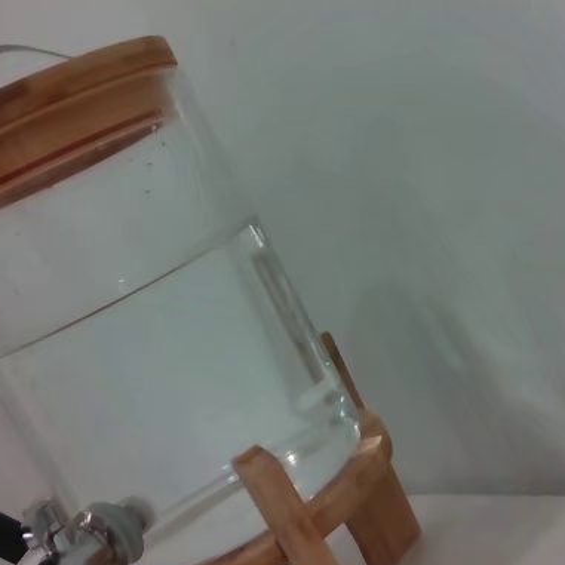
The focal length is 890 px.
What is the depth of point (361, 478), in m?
0.423
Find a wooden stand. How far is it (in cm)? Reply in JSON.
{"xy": [359, 493], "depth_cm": 41.8}
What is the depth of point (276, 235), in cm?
58.8
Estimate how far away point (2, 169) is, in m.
0.368
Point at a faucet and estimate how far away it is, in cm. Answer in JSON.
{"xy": [89, 546], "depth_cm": 39.6}
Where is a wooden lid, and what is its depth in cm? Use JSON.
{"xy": [67, 116], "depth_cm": 36.8}
